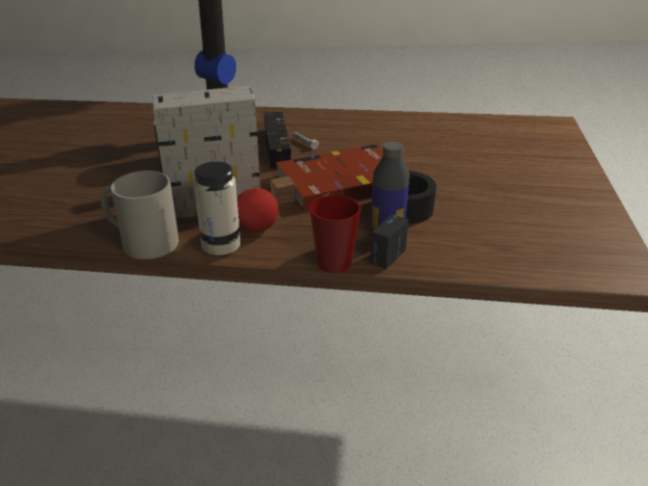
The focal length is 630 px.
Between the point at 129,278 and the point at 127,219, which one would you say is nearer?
the point at 127,219

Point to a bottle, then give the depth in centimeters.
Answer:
(390,185), 95.9 centimeters

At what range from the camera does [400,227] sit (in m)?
0.942

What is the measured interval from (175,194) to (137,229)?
0.408ft

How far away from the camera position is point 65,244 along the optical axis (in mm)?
1000

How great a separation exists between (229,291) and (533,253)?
1240 millimetres

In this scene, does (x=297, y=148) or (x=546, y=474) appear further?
(x=546, y=474)

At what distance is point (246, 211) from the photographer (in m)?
0.990

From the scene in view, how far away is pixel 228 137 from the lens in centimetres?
100.9

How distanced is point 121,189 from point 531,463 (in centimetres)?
114.5

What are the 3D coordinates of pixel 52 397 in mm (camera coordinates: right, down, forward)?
(-730, 416, 1657)

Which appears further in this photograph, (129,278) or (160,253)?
(129,278)

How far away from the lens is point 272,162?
1217 mm

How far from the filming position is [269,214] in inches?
39.31

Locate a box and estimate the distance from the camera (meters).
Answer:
[389,241], 0.922 meters

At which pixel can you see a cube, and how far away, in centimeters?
(283,190), 109.6 centimeters

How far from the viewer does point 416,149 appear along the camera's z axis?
4.237 feet

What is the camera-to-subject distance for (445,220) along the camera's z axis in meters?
1.066

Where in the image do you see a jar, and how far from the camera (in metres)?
(217,207), 0.920 metres

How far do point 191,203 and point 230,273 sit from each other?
0.563 feet

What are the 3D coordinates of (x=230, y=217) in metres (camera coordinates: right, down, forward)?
(-0.140, -0.039, 0.941)
